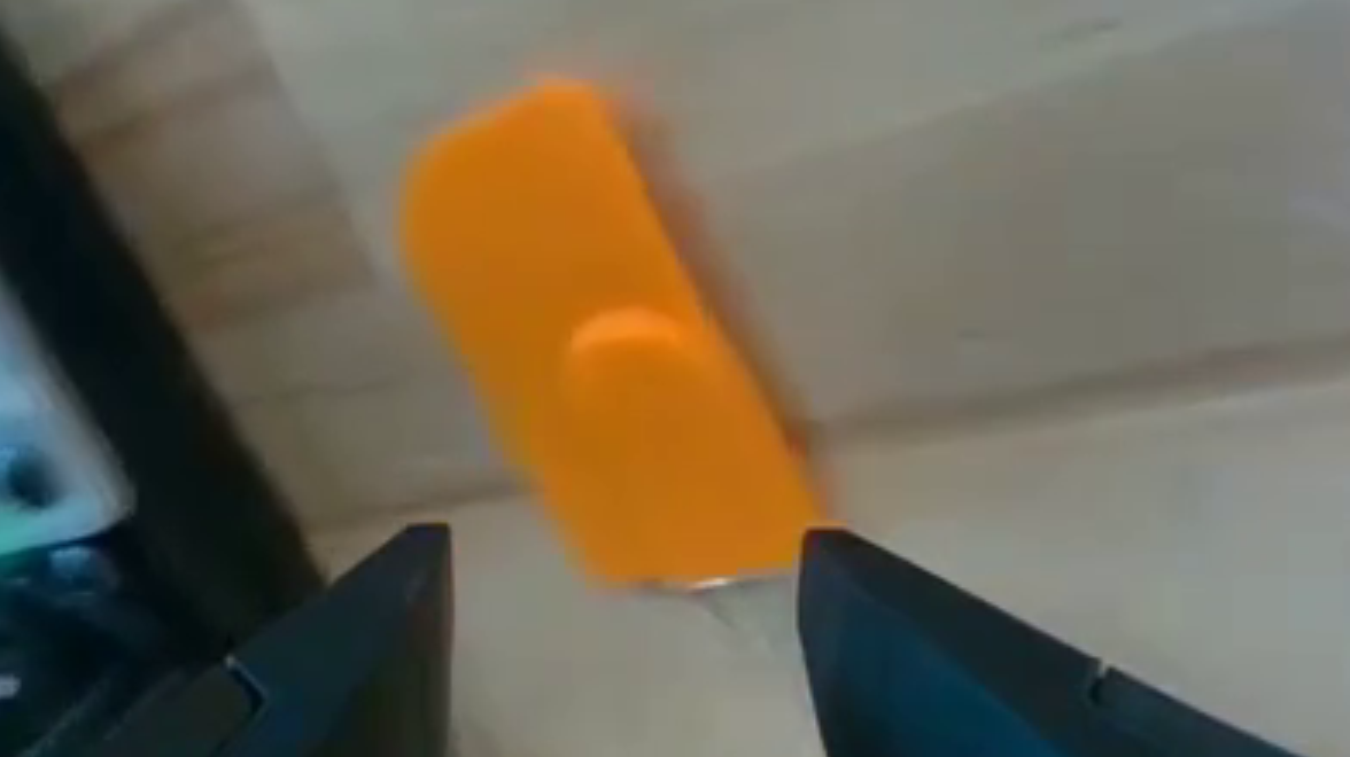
Prompt: If I'm looking through this camera, how far away is the small orange utensil?
Response: 12.5 centimeters

Prompt: In the real world, how long is the small orange utensil?
Response: 6.0 centimeters

